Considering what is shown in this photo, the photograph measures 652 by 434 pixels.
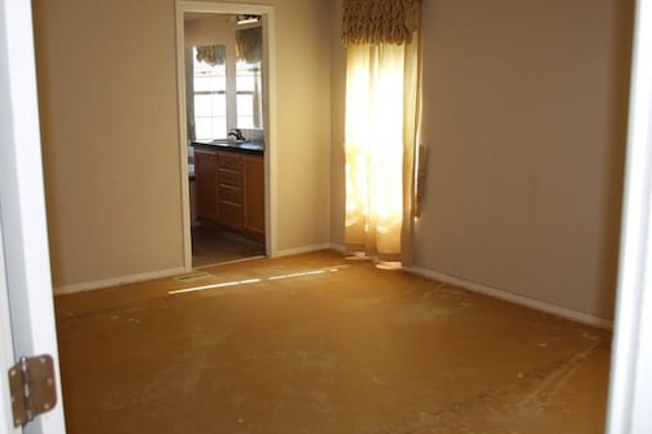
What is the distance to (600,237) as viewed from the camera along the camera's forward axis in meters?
3.84

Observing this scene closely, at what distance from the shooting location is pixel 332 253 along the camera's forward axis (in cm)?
574

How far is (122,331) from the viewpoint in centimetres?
379

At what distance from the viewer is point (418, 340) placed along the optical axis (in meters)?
3.68

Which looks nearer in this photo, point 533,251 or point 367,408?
point 367,408

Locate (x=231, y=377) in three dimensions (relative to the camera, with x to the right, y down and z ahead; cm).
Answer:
(-47, 80, 317)

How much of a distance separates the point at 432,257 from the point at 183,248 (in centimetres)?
195

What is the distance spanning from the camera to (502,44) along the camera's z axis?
13.9 ft

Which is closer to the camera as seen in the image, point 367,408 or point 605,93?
point 367,408

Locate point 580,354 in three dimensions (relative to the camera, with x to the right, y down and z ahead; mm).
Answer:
(1370, 741, 3493)

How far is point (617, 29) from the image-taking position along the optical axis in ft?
11.8

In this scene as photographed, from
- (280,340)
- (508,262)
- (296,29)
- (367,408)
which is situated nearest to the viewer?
(367,408)

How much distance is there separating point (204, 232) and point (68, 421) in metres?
3.91

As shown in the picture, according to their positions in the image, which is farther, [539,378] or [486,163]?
[486,163]

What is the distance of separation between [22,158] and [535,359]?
3113 mm

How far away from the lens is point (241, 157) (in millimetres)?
5902

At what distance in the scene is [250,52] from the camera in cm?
654

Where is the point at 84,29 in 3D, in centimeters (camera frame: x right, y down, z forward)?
(-164, -128, 430)

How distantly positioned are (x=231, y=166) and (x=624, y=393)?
534 cm

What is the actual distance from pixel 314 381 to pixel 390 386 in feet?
1.22

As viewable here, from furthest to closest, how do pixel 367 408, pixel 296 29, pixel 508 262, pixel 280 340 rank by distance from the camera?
pixel 296 29 → pixel 508 262 → pixel 280 340 → pixel 367 408

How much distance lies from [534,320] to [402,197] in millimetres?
1460

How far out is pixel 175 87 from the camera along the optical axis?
4.77 meters
